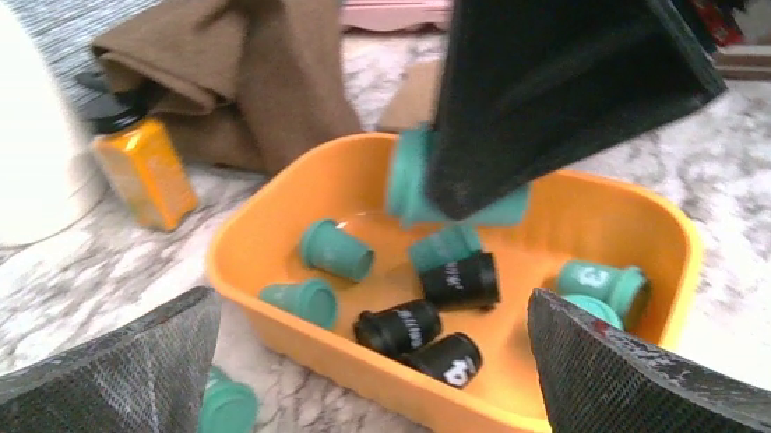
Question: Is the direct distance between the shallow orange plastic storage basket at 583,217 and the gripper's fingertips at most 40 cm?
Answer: Yes

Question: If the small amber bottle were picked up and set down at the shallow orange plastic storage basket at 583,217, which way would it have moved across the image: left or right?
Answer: Right

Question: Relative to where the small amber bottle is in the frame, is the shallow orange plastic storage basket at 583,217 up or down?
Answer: Down

